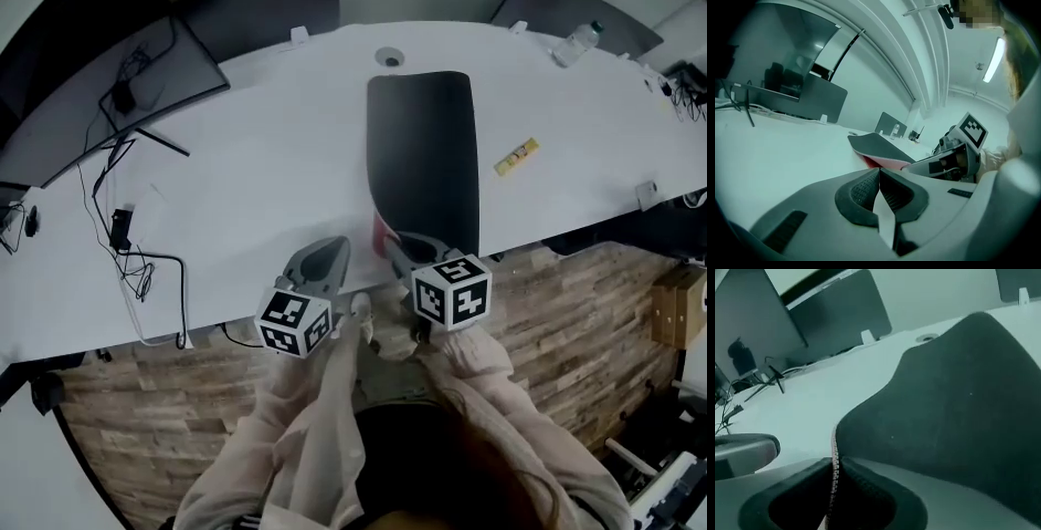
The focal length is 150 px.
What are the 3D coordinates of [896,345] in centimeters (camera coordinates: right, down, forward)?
(6.1, -16.2, 44.6)

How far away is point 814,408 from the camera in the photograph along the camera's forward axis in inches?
12.42

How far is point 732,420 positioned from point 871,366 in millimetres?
551

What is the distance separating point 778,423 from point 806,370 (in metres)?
0.310

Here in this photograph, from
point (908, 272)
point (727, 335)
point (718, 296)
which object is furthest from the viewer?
point (908, 272)

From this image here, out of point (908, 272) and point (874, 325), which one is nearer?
point (874, 325)

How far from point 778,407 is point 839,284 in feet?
1.465

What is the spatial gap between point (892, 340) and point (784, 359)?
50.0cm

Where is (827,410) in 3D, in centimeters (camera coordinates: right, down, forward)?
(-10.3, 2.3, 29.7)

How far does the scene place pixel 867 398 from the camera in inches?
11.36

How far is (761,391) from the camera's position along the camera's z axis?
548mm

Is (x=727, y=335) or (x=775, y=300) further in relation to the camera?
(x=727, y=335)

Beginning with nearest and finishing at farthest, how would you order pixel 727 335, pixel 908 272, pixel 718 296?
1. pixel 718 296
2. pixel 727 335
3. pixel 908 272

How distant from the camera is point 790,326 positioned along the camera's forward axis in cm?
35.1

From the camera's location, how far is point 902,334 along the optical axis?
511 mm

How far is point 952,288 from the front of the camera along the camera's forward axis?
59.9cm

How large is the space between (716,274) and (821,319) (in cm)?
114.9

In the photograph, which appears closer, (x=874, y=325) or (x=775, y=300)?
(x=775, y=300)

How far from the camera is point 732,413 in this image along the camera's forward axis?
40.8 cm

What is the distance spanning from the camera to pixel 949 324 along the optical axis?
17.86 inches

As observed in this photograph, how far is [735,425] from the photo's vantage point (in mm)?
366

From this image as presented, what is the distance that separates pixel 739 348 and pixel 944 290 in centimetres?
94.9

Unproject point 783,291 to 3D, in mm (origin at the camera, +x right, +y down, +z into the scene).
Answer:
(-523, -635, 627)
